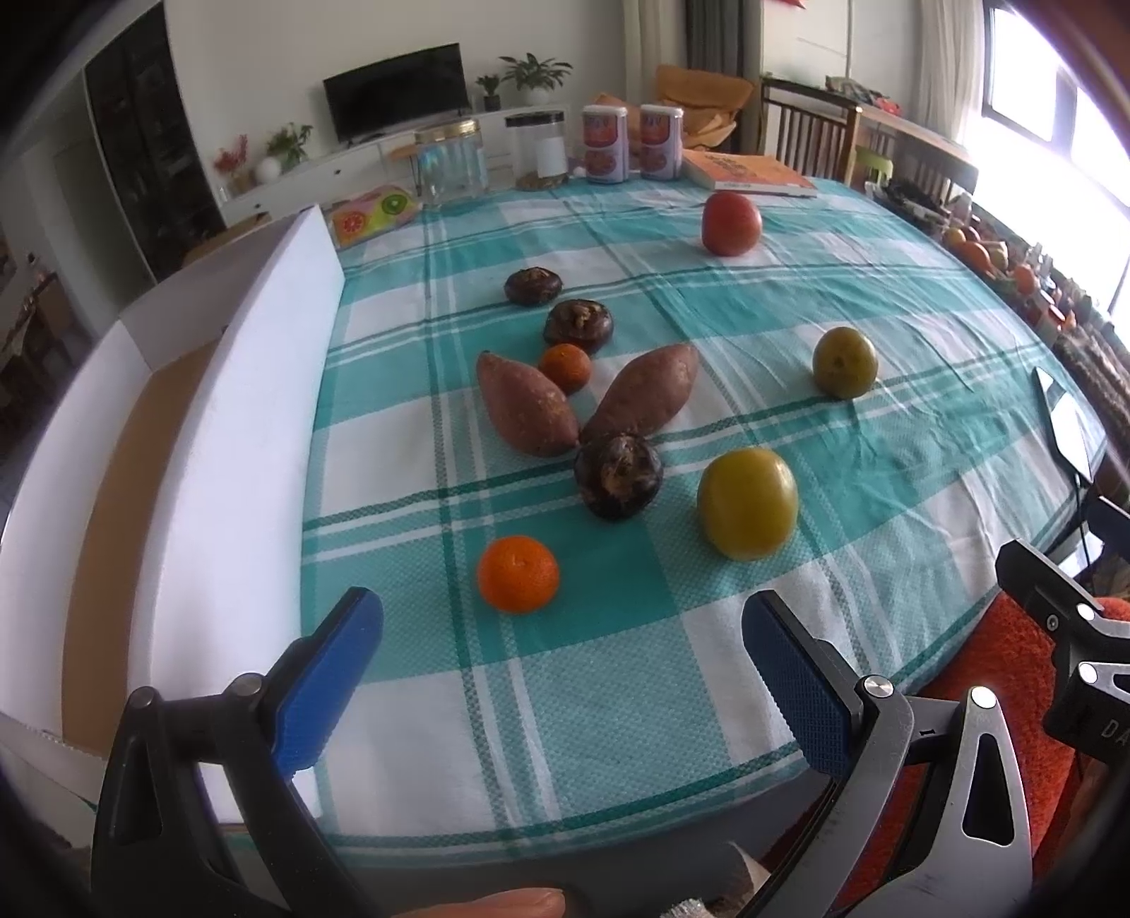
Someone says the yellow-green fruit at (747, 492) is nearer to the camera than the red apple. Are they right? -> yes
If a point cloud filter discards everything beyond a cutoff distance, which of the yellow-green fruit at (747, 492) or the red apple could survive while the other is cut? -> the yellow-green fruit
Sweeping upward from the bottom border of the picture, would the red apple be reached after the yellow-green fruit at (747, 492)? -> yes
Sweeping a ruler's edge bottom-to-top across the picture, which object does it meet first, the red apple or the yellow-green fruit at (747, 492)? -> the yellow-green fruit
